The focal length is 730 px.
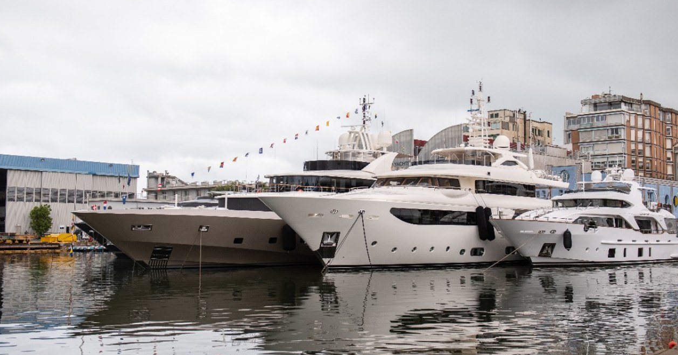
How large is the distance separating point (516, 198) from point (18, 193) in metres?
50.9

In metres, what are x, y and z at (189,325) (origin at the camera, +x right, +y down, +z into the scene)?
(-3.36, 3.32, 16.50)

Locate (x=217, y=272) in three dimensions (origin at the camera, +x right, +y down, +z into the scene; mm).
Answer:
(-5211, 4103, 31478)

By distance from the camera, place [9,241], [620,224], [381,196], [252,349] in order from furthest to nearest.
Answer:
[9,241], [620,224], [381,196], [252,349]

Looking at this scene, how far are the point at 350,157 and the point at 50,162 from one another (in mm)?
39684

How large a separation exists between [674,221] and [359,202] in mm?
22714

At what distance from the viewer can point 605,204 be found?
125 feet

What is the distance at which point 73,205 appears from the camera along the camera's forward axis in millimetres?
73600

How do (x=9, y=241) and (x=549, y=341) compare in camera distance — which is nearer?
(x=549, y=341)

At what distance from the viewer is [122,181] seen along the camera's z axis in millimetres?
77023

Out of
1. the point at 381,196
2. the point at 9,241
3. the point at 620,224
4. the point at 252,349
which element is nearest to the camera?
the point at 252,349

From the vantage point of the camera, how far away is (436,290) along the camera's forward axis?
78.4 feet

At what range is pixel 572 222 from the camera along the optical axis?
35.4 m

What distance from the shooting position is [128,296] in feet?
74.6

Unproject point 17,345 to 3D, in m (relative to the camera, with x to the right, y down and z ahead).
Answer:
(-6.08, 3.18, 13.93)

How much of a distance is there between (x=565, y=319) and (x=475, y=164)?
22949 millimetres

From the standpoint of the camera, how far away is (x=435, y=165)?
36.5 metres

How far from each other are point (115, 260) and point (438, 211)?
2423cm

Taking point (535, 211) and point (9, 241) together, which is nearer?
point (535, 211)

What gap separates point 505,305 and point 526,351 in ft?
23.3

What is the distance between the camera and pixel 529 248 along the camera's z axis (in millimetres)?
34817

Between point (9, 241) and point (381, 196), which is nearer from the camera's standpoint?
point (381, 196)

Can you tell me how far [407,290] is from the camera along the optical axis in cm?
2377
